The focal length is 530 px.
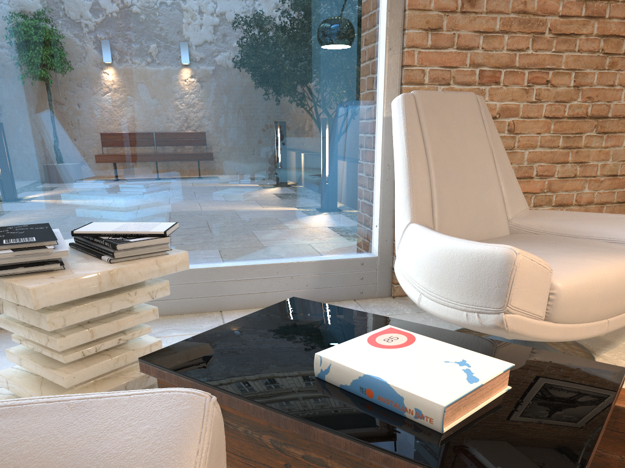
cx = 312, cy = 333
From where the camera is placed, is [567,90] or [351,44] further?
[567,90]

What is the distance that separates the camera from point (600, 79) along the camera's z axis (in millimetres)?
2673

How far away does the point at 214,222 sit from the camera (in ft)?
8.40

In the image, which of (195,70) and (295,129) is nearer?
(195,70)

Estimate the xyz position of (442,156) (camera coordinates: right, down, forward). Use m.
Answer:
(0.53, -0.72, 2.15)

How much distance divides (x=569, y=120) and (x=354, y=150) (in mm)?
1124

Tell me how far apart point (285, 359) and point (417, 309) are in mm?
1542

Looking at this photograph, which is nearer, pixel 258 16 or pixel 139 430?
pixel 139 430

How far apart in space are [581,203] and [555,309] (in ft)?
5.30

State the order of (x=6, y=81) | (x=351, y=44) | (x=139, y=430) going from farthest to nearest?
1. (x=351, y=44)
2. (x=6, y=81)
3. (x=139, y=430)

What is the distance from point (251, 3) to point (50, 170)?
1.13 metres

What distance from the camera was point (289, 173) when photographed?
8.41 feet

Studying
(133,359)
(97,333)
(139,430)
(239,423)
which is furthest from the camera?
(133,359)

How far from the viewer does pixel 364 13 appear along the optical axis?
7.87 feet

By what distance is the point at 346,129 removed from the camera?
256 centimetres

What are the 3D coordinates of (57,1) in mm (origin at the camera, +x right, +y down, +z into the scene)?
(-1016, -1320, 2116)

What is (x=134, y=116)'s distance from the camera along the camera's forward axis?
2322mm

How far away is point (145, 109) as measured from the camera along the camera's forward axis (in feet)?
7.62

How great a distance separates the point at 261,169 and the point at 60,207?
3.03 ft

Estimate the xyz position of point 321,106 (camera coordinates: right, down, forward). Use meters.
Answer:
(0.04, -1.06, 2.49)

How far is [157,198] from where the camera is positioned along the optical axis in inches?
97.0

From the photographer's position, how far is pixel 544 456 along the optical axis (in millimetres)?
872

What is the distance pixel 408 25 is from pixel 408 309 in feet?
4.23
